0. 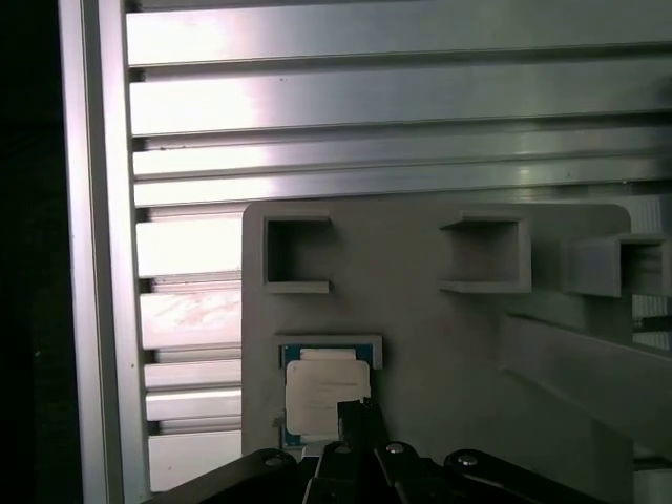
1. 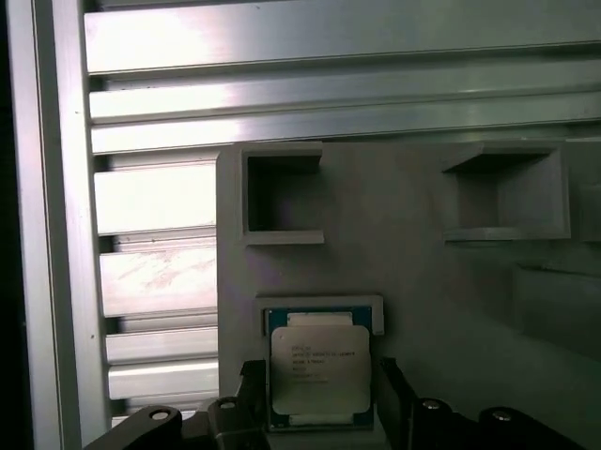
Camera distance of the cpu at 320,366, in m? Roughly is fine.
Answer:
~0.16 m
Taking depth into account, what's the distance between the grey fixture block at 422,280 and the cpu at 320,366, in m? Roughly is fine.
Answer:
~0.06 m
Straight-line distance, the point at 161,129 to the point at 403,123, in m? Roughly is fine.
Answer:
~0.12 m
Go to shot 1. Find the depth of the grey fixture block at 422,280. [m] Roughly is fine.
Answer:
~0.18 m
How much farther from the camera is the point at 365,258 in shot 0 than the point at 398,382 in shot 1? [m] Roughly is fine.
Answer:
0.10 m
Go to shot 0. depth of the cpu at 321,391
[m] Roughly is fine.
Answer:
~0.21 m
